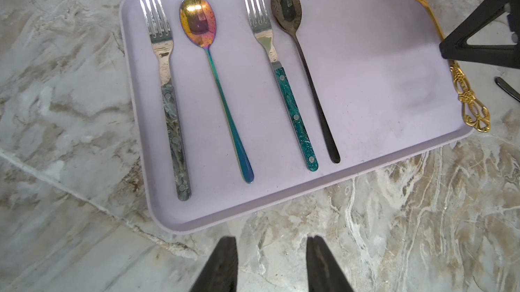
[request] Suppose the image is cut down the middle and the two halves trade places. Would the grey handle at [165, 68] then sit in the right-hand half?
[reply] Yes
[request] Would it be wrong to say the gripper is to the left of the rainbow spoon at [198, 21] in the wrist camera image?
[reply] Yes
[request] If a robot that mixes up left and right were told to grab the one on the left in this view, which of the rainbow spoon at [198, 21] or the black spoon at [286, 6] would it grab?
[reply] The black spoon
